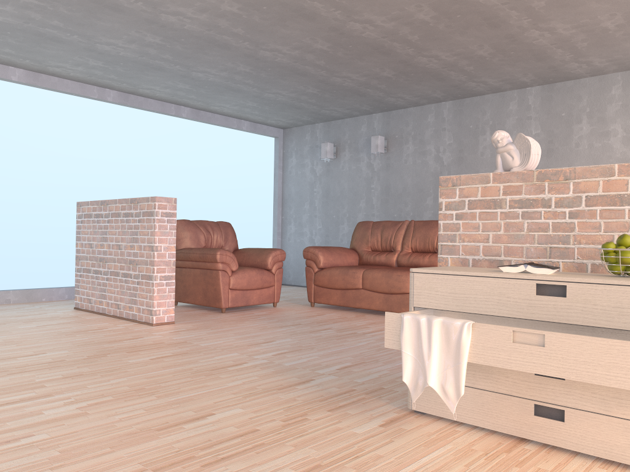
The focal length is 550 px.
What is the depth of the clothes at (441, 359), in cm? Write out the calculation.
Endpoints: (453, 318), (453, 419)
Physical size ≈ 37.0 cm
Size in the image = 419 - 318 = 101 px
Depth = focal length * physical size / size in the image = 550 * 37.0 / 101 = 201.5 cm
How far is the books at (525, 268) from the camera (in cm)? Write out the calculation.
Endpoints: (499, 266), (559, 269)
Physical size ≈ 23.9 cm
Size in the image = sqrt((559 - 499)^2 + (269 - 266)^2) = 60 px
Depth = focal length * physical size / size in the image = 550 * 23.9 / 60 = 219.1 cm
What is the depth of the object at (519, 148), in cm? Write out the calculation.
Endpoints: (495, 150), (541, 150)
Physical size ≈ 21.5 cm
Size in the image = 541 - 495 = 46 px
Depth = focal length * physical size / size in the image = 550 * 21.5 / 46 = 257.1 cm
